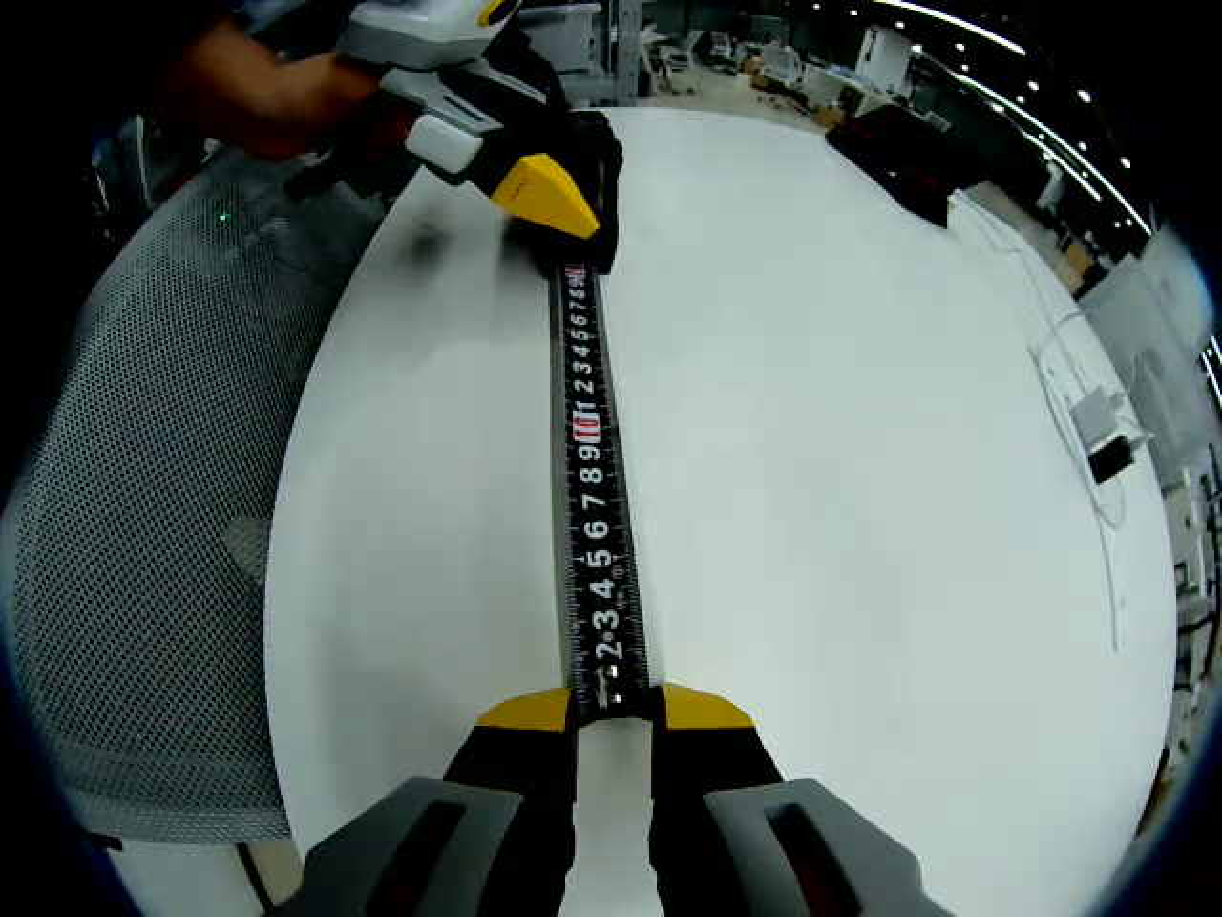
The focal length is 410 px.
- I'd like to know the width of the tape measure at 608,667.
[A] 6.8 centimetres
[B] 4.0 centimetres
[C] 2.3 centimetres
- [C] 2.3 centimetres
